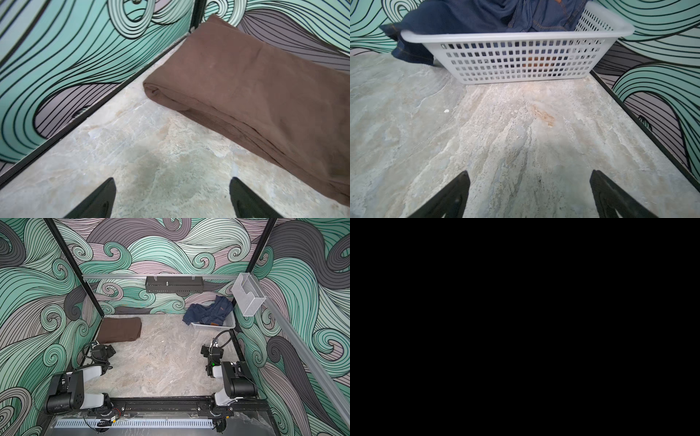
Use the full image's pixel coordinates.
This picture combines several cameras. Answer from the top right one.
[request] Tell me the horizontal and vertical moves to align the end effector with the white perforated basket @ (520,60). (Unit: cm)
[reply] Move the gripper 1.3 cm left and 6.0 cm up.
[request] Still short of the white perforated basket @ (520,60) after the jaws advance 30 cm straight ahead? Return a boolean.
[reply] False
